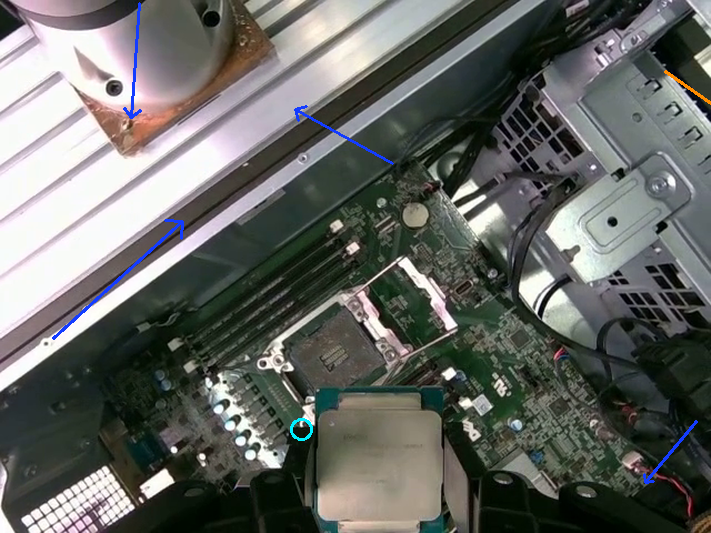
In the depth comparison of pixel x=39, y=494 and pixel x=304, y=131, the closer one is pixel x=304, y=131.
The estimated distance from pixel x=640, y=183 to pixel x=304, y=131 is 20 cm.
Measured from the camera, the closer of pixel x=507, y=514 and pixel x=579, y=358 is pixel x=507, y=514.
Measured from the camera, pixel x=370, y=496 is 15 cm away.
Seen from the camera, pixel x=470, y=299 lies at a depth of 34 cm.
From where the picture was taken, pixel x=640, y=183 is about 26 cm away.
